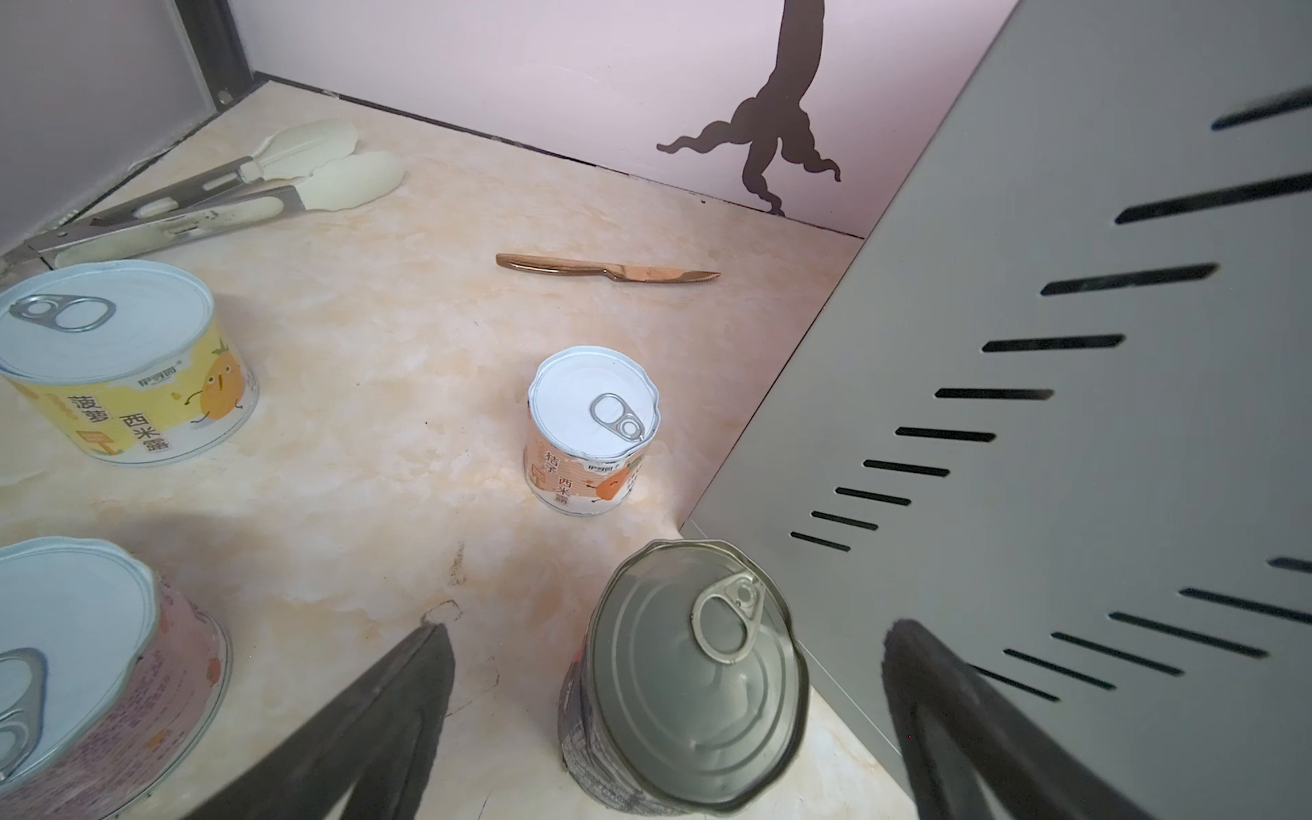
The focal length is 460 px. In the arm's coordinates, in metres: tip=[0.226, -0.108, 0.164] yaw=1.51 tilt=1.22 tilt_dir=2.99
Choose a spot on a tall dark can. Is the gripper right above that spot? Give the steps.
Tall dark can: at (692, 682)
Where the gripper would land: (612, 710)
Offset right in the image ~ 0.025 m
Offset up in the image ~ 0.008 m
Image right, in the arm's axes = (cos(yaw), sin(yaw)) = (cos(1.51), sin(1.51)) = (0.061, 0.998)
Image up, in the arm's axes = (-sin(yaw), cos(yaw)) = (-0.998, 0.061)
Move = offset right * image right + offset up * image up = 0.025 * (0.061, 0.998) + 0.008 * (-0.998, 0.061) = (-0.006, 0.025) m
Target = tip + move = (0.226, -0.108) + (-0.006, 0.025) = (0.220, -0.083) m
Distance to move = sqrt((-0.006)**2 + 0.025**2) = 0.026 m
Lined up (within 0.02 m)? 0.026 >= 0.02, so no
